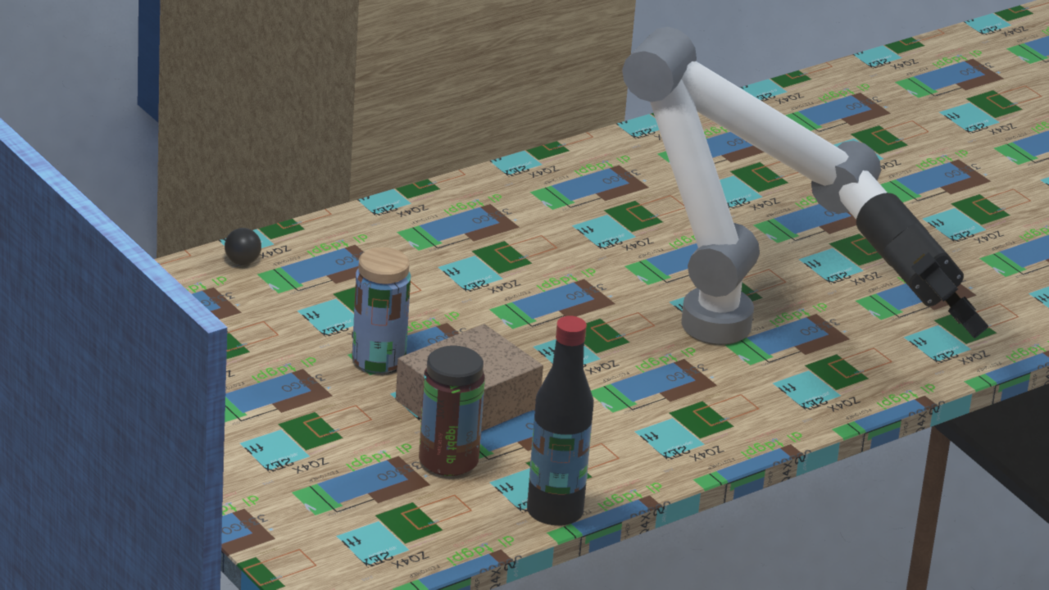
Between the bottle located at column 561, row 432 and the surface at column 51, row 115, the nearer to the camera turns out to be the bottle located at column 561, row 432.
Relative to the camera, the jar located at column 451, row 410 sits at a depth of 370 cm.
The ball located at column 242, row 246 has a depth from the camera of 405 cm.
